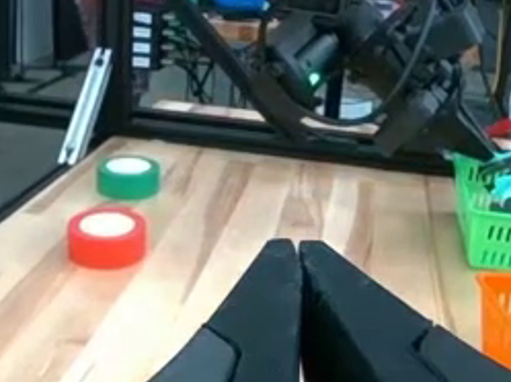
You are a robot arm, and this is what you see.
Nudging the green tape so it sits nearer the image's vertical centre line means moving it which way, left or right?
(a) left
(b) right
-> b
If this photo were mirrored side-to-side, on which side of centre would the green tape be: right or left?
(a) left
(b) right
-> b
